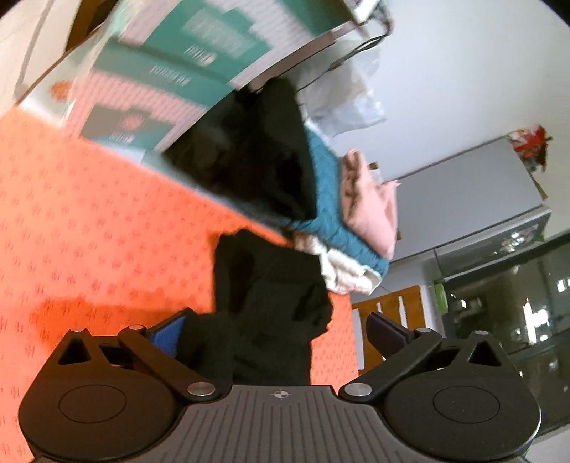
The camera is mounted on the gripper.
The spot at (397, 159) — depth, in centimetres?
132.8

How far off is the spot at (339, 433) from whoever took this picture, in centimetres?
4.4

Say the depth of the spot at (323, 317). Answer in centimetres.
47.1

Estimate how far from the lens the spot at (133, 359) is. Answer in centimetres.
7.4

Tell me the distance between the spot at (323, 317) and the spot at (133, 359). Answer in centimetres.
42.7

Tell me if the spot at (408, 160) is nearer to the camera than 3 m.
yes

